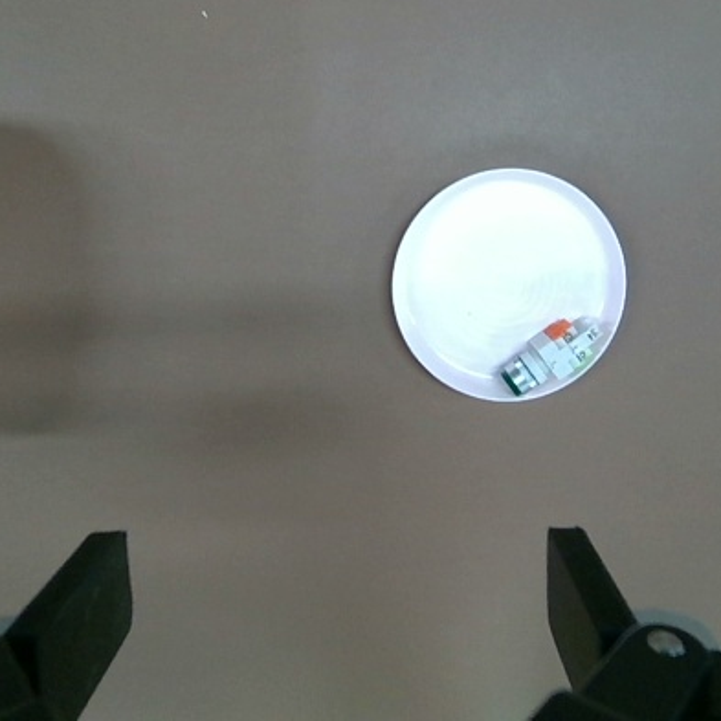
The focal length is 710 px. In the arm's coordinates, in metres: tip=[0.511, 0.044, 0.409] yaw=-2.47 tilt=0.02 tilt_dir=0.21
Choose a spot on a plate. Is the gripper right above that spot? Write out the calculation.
Plate: at (501, 263)
Going straight down, the gripper lands at: (377, 301)
Gap right in the picture ~ 0.102 m
Gap up in the picture ~ 0.030 m
Picture right, in the arm's axes = (cos(yaw), sin(yaw)) = (cos(-2.47), sin(-2.47)) = (-0.783, -0.622)
Picture up, in the arm's axes = (-sin(yaw), cos(yaw)) = (0.622, -0.783)
Move = gap right * picture right + gap up * picture up = 0.102 * (-0.783, -0.622) + 0.030 * (0.622, -0.783) = (-0.061, -0.087) m
Goal = tip + move = (0.511, 0.044) + (-0.061, -0.087) = (0.450, -0.043) m
Length of the move = sqrt((-0.061)**2 + (-0.087)**2) = 0.106 m
Lined up (within 0.02 m)? 0.106 >= 0.02, so no
